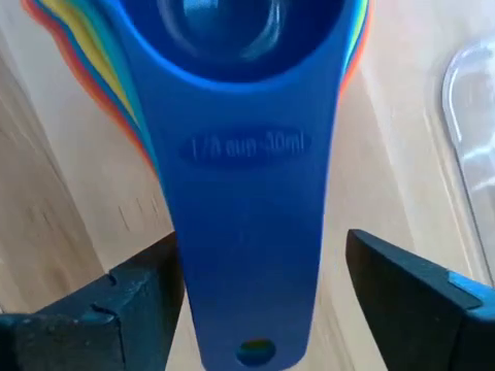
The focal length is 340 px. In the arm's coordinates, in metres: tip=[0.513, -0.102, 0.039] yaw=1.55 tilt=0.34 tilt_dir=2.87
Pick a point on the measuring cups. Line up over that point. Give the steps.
Measuring cups: pixel (249, 62)
Where the gripper would land: (270, 243)
Error right in the image ≈ -0.012 m
Error up in the image ≈ 0.044 m
Image right, in the arm's axes = (cos(yaw), sin(yaw)) = (cos(1.55), sin(1.55)) = (0.021, 1.000)
Image up, in the arm's axes = (-sin(yaw), cos(yaw)) = (-1.000, 0.021)
Move = error right × image right + error up × image up = -0.012 × (0.021, 1.000) + 0.044 × (-1.000, 0.021) = (-0.044, -0.011) m
New position = tip + move = (0.513, -0.102) + (-0.044, -0.011) = (0.469, -0.113) m
Distance to move = √((-0.044)² + (-0.011)²) = 0.045 m
Lined up before the move (within 0.02 m)? 0.045 ≥ 0.02, so no
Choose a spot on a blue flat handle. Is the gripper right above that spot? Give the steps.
Blue flat handle: pixel (249, 215)
Where the gripper would land: (270, 243)
Error right in the image ≈ -0.011 m
Error up in the image ≈ 0.013 m
Image right, in the arm's axes = (cos(yaw), sin(yaw)) = (cos(1.55), sin(1.55)) = (0.021, 1.000)
Image up, in the arm's axes = (-sin(yaw), cos(yaw)) = (-1.000, 0.021)
Move = error right × image right + error up × image up = -0.011 × (0.021, 1.000) + 0.013 × (-1.000, 0.021) = (-0.013, -0.011) m
New position = tip + move = (0.513, -0.102) + (-0.013, -0.011) = (0.500, -0.113) m
Distance to move = √((-0.013)² + (-0.011)²) = 0.017 m
Lined up (within 0.02 m)? 0.017 < 0.02, so yes
